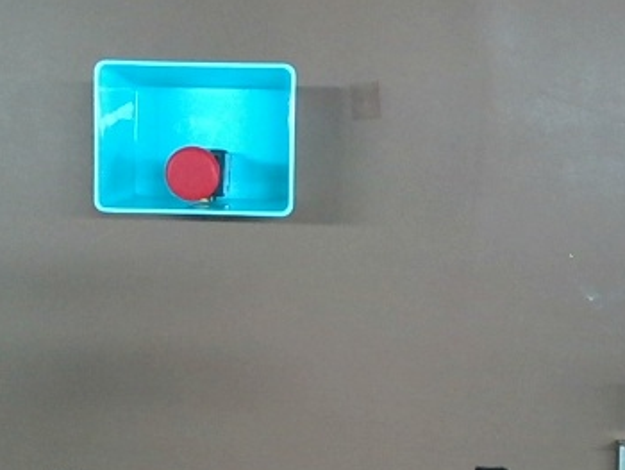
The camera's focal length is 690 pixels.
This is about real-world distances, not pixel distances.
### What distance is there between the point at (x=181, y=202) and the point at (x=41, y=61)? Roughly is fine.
6 inches

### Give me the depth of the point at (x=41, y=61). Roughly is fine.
22 inches

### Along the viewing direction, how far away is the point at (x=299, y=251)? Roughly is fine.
22 inches

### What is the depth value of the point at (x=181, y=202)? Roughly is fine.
21 inches

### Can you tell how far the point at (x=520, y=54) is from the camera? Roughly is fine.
22 inches

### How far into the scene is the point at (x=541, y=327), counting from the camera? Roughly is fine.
22 inches

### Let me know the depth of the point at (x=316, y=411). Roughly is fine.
23 inches

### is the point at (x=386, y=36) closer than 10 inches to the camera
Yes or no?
no

